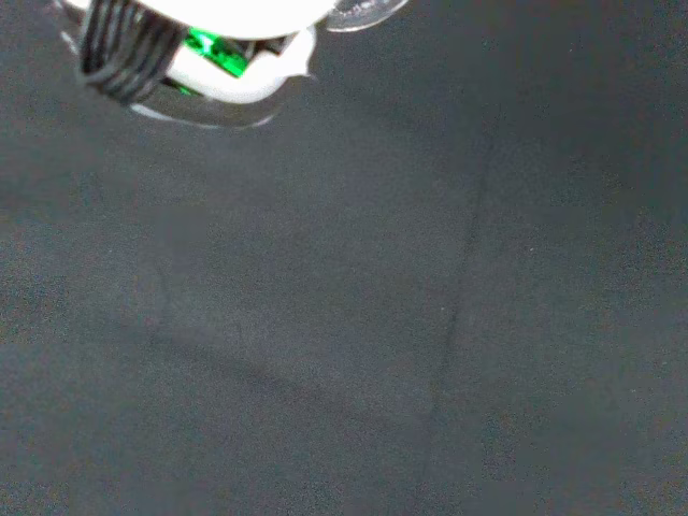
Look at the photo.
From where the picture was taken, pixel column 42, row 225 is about 268 millimeters away.
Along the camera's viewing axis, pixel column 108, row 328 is 259 millimeters out.
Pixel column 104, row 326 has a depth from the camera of 259 millimeters.
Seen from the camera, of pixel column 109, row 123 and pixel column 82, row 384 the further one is pixel column 109, row 123.
